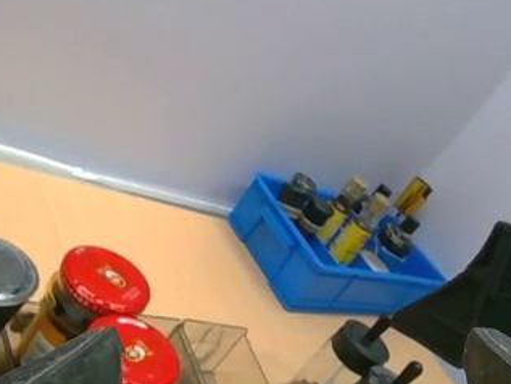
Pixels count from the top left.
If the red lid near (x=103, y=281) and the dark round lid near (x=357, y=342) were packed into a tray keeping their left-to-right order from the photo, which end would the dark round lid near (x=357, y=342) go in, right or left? right
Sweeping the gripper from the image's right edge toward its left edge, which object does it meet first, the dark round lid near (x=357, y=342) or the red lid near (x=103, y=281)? the dark round lid
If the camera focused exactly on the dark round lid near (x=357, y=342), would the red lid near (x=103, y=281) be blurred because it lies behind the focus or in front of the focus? in front of the focus
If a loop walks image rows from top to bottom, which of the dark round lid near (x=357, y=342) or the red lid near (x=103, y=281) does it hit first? the red lid
